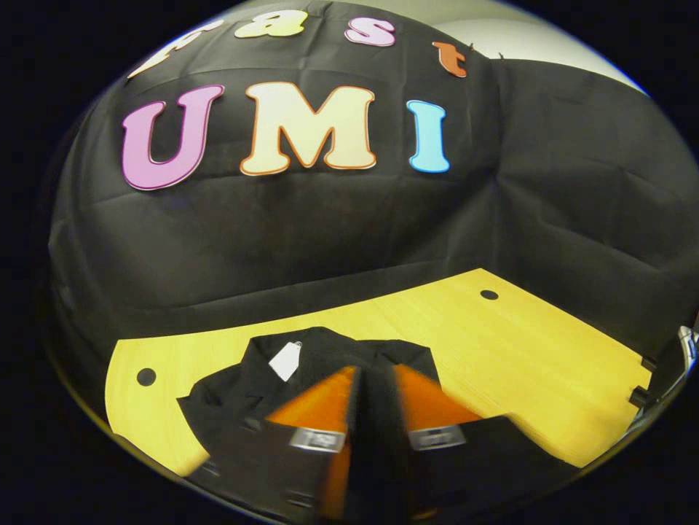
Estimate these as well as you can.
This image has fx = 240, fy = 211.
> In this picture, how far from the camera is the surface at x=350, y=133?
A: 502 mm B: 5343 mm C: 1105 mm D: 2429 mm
A
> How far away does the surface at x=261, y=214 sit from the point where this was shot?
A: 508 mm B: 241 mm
A
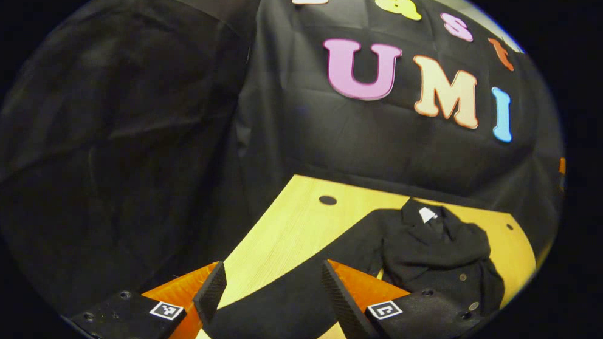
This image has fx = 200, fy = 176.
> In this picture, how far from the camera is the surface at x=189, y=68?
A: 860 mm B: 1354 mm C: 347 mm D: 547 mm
C
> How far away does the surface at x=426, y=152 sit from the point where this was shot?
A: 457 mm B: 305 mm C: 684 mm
C
